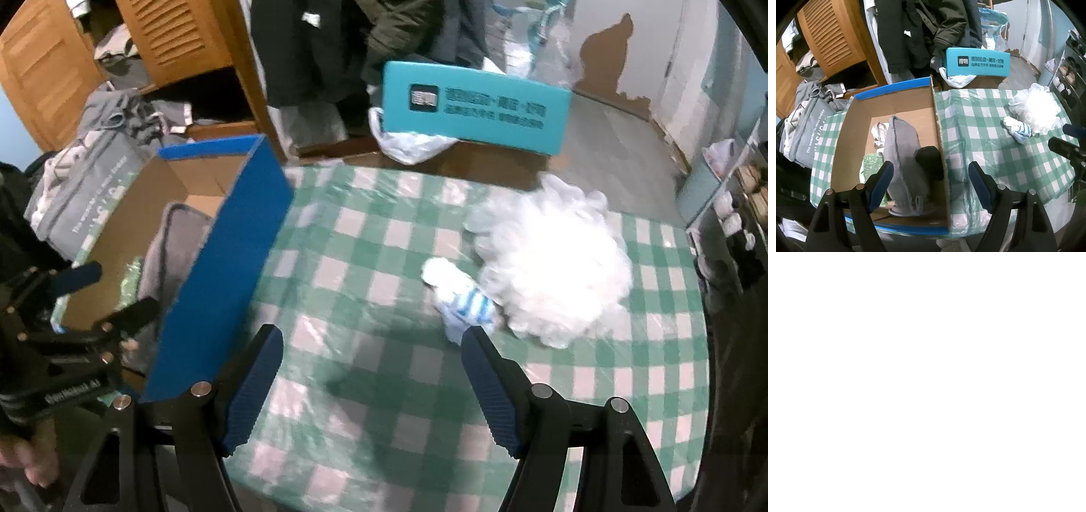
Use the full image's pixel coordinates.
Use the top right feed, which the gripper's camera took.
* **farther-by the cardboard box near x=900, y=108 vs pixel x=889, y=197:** 15.4 cm
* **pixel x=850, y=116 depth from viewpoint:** 26.2 cm
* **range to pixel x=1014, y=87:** 88.0 cm
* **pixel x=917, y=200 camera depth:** 17.4 cm
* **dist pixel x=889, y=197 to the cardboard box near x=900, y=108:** 24.8 cm
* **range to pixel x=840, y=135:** 21.6 cm
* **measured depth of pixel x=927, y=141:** 30.0 cm
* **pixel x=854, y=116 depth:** 27.5 cm
